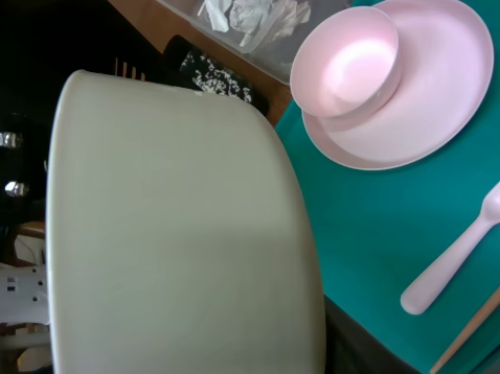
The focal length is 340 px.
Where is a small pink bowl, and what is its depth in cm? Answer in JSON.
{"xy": [345, 69], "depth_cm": 38.9}
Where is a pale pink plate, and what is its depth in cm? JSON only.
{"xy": [432, 107], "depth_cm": 32.0}
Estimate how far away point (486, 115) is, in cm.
29.2
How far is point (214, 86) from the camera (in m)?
0.559
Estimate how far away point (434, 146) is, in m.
0.308
